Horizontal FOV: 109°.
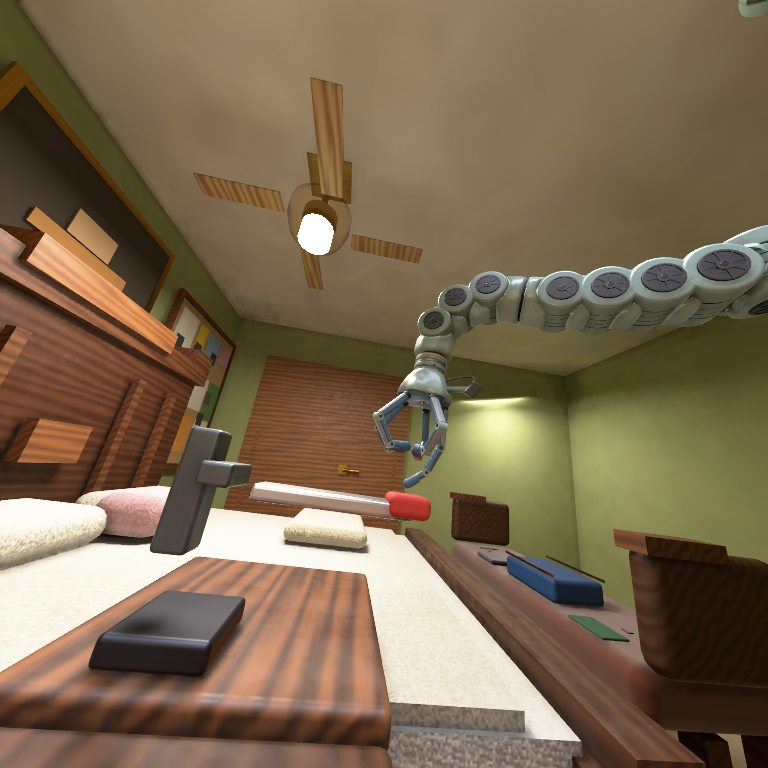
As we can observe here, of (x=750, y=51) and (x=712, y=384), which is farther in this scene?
(x=712, y=384)

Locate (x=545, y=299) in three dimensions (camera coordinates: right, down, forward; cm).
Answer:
(26.4, -13.8, 44.4)

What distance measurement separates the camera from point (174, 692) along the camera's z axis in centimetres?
29.9

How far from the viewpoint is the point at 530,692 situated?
0.585 metres

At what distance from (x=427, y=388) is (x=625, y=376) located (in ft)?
12.143

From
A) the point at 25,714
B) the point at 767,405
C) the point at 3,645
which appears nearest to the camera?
the point at 25,714

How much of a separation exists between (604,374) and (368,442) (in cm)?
299.0

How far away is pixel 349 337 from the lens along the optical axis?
3692 mm

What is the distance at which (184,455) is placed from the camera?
418mm

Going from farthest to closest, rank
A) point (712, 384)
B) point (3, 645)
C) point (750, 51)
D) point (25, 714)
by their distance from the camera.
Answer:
point (712, 384) → point (750, 51) → point (3, 645) → point (25, 714)

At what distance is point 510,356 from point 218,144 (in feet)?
11.421

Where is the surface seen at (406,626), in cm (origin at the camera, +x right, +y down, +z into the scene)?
(5.9, 64.0, 71.7)

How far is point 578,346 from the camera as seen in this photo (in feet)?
10.325

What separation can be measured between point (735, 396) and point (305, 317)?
13.190 ft

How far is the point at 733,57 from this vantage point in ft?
3.418

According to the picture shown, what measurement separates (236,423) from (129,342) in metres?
1.871

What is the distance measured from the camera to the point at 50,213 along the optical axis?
4.340ft

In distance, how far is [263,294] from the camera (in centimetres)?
298.4

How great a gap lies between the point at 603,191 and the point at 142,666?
2428 millimetres

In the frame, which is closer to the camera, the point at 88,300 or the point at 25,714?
the point at 25,714

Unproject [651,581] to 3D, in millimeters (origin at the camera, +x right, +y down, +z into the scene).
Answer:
(767, 566, 779)

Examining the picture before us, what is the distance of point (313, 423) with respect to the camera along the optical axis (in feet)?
10.490

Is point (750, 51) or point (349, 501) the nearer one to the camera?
point (349, 501)
